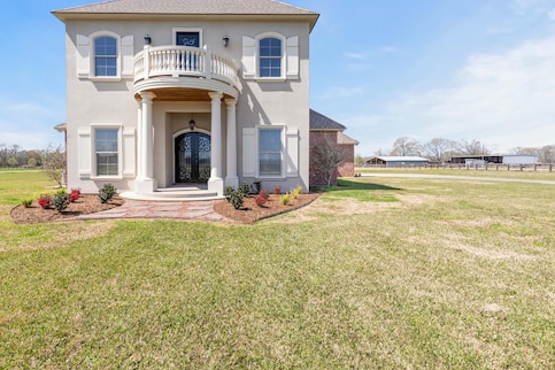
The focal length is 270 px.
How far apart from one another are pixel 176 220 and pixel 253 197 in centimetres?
365

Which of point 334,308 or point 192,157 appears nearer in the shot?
point 334,308

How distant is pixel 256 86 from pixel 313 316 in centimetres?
967

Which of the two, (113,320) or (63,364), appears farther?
(113,320)

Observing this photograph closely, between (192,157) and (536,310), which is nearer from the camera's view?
(536,310)

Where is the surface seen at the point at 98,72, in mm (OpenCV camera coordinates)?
(-7209, -4515, 9705)

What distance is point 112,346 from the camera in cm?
234

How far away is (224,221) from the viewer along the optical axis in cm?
678

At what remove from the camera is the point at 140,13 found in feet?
30.8

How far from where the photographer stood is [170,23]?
9.94m

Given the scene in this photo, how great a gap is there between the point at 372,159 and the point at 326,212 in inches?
2758

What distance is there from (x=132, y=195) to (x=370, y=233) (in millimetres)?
7716

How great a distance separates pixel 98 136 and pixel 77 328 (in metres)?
9.67

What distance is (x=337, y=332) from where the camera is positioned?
2792 millimetres

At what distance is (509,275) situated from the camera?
14.5ft

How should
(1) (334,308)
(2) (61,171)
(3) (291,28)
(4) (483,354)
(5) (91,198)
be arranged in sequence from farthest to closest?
(2) (61,171)
(3) (291,28)
(5) (91,198)
(1) (334,308)
(4) (483,354)

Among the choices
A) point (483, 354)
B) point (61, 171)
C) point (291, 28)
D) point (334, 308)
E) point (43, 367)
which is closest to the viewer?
point (43, 367)

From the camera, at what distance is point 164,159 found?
35.5ft

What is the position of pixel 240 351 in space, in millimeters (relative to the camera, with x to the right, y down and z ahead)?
(-344, 1429, 2444)

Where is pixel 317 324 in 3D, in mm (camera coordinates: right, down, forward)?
(371, 1381, 2900)

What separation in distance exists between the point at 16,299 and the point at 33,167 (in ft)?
208

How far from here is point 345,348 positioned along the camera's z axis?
2591 millimetres

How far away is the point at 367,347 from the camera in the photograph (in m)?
2.63
